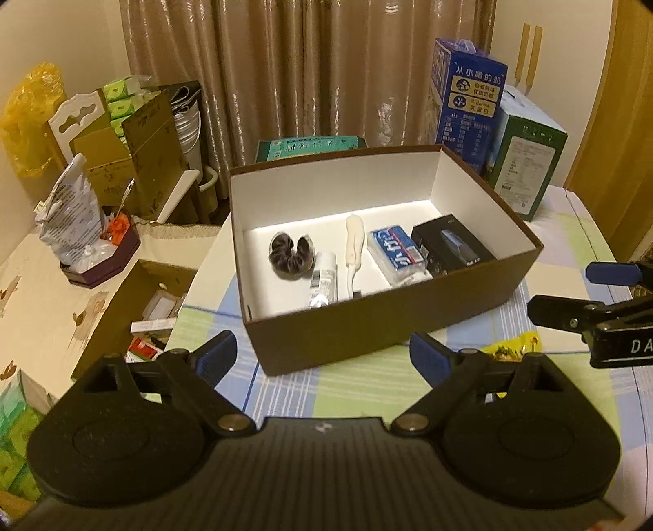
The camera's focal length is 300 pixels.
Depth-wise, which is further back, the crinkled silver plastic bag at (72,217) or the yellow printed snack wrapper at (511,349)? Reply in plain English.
The crinkled silver plastic bag, I'd say.
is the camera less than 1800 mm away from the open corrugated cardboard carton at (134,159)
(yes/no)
Yes
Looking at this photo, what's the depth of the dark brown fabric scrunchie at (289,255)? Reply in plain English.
It's roughly 388 mm from the lens.
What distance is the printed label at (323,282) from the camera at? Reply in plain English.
Looks like 366 mm.
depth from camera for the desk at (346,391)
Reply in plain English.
Maybe 300 mm.
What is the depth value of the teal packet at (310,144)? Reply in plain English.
The teal packet at (310,144) sits about 561 mm away.
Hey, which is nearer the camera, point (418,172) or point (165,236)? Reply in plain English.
Point (418,172), it seems.
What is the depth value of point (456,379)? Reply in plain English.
The camera is 77 mm from point (456,379).
